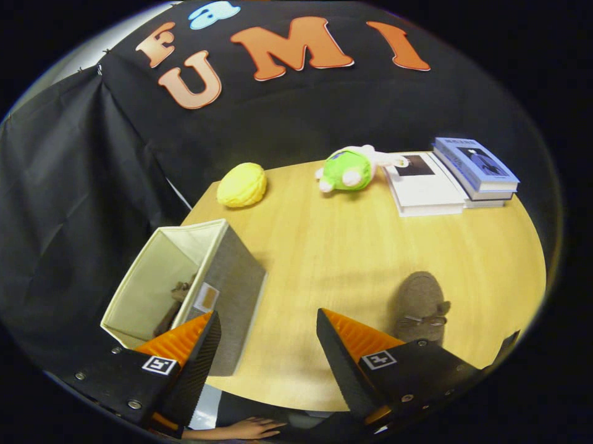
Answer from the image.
Question: Which is at less depth: the yellow plush ball at (241,184) or the point at (400,200)?
Answer: The point at (400,200).

Question: If you measured straight from the wooden table at (341,246) to the yellow plush ball at (241,184) with a ruler, what would you get in inches?
Answer: Approx. 13.6 in.

Question: So how far away from us is the wooden table at (341,246) in this picture in inches?
Answer: Approx. 15.9 in.

Question: I need the actual distance from the open grey fabric storage box at (230,277) to the point at (299,279), not the on-screen one. Use inches.
Answer: Approx. 5.7 in.

Question: What depth would a depth sensor at the camera report for the open grey fabric storage box at (230,277) in inches?
Answer: Approx. 11.1 in.

